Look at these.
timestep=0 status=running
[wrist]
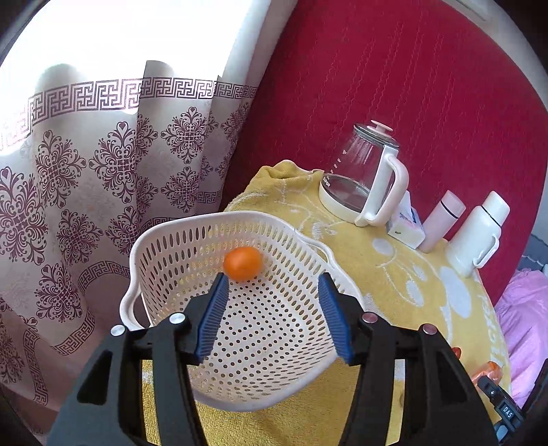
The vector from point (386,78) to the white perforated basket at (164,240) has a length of 925 mm.
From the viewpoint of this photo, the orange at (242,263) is 214 mm away.
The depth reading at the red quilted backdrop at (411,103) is 608 mm.
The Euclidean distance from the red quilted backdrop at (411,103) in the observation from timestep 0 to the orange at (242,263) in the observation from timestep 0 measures 888 mm.
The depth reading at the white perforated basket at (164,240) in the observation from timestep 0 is 167 mm.
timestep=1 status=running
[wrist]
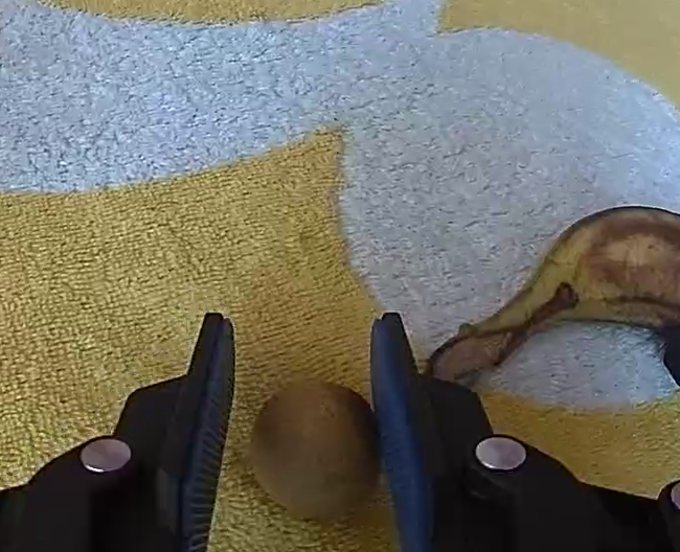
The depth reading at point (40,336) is 135 mm.
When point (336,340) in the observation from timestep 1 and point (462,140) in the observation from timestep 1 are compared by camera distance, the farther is point (462,140) in the observation from timestep 1.
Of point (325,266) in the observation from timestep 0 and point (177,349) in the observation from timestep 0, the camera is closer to point (177,349) in the observation from timestep 0.
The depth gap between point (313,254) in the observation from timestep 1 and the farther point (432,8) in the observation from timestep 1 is 64 mm.
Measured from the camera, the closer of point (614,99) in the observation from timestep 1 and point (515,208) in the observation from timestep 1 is point (515,208) in the observation from timestep 1.
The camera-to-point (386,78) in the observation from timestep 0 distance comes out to 603 mm.
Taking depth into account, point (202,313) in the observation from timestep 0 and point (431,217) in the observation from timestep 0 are 519 mm apart.
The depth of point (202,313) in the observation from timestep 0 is 79 mm.
